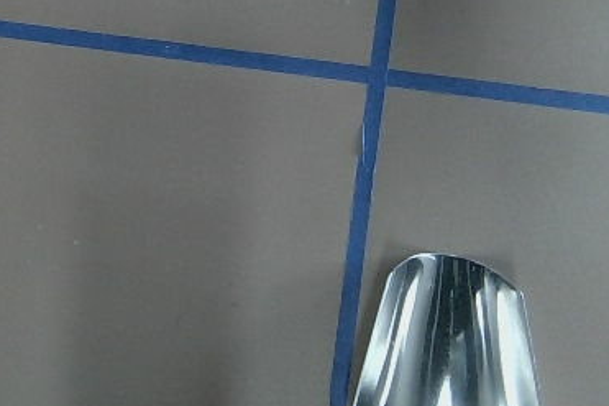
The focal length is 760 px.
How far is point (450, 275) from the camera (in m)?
0.408
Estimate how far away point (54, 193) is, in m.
0.440
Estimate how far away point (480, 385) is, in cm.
39.2
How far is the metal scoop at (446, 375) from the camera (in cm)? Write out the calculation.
Physical size ≈ 8.9 cm
Endpoints: (361, 375), (534, 375)
Size in pixels = 534 − 361 = 173 px
Distance from the camera = focal length × physical size / size in pixels = 760 × 8.9 / 173 = 39.1 cm
